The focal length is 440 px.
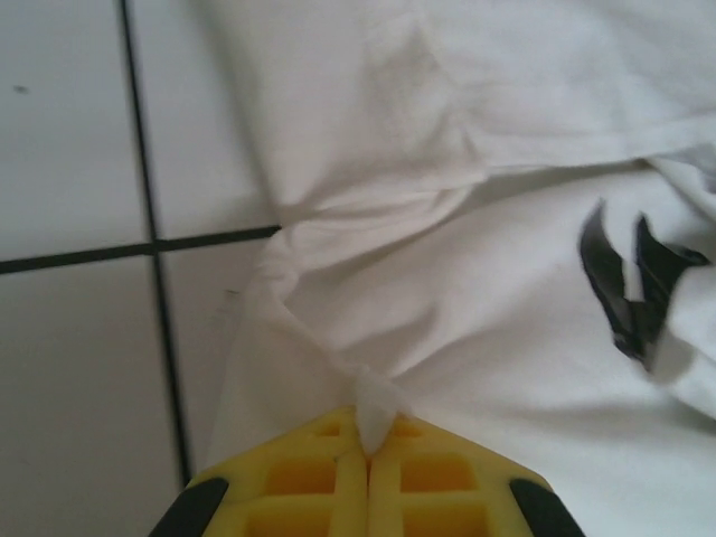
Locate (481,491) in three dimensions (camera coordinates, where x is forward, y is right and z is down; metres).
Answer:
(0.061, 0.017, 0.031)

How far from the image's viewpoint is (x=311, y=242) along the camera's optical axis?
0.142 metres

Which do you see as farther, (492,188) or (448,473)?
(492,188)

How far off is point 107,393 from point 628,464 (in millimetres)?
168

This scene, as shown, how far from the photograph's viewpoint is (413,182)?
0.497ft

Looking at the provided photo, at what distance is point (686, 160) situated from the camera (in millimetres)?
181

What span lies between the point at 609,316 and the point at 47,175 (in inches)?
7.71

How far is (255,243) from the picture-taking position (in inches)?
5.60

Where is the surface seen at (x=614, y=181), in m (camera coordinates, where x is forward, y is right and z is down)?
(0.176, 0.104, -0.036)

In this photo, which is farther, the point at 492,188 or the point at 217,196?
the point at 492,188

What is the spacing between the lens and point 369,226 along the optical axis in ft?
0.484

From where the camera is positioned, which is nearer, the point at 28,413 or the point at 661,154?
the point at 28,413

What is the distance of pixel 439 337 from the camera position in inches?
5.52

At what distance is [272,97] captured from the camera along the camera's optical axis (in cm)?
15.0

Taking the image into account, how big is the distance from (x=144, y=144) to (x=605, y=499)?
0.634 feet

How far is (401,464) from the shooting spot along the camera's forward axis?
0.228 feet

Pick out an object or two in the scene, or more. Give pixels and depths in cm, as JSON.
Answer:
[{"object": "shirt", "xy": [448, 303], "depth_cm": 14.3}]

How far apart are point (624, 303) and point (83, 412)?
0.184 metres
